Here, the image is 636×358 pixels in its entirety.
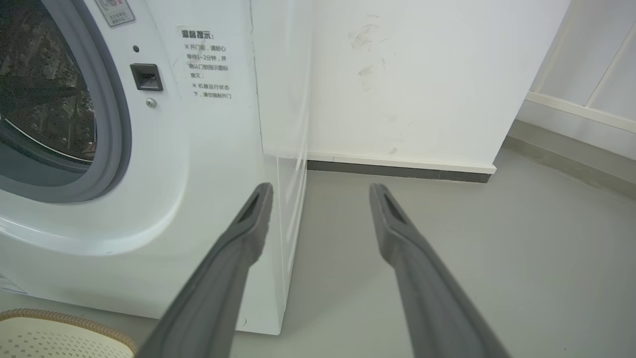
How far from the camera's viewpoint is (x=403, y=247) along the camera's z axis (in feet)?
0.26

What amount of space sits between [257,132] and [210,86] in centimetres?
5.0

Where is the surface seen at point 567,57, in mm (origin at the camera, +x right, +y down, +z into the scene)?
(1101, -525, 1004)

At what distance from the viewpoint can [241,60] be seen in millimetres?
177

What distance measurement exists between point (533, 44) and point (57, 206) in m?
1.09

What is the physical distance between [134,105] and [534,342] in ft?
2.57

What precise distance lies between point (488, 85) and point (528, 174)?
1.677 ft

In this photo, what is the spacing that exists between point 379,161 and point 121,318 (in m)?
0.83

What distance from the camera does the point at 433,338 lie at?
0.06 meters

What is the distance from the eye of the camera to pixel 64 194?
300mm

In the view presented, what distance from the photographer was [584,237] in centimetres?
70.7

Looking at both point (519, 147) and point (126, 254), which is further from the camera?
point (519, 147)

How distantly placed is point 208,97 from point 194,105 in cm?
1.6

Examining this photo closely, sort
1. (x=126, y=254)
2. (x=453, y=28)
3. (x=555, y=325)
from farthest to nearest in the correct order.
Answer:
(x=453, y=28), (x=555, y=325), (x=126, y=254)

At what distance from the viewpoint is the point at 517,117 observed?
1.26m

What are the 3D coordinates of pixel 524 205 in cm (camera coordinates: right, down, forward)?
(72.3, 9.8, 82.7)

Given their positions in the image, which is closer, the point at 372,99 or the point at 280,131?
the point at 280,131

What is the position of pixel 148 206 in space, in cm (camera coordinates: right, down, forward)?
(-21.0, 3.7, 30.1)

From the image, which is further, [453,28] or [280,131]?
[453,28]

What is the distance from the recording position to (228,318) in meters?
0.07

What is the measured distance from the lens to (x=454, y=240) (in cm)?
69.3

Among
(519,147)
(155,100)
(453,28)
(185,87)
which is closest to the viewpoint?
(185,87)

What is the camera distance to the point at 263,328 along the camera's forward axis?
17.64 inches
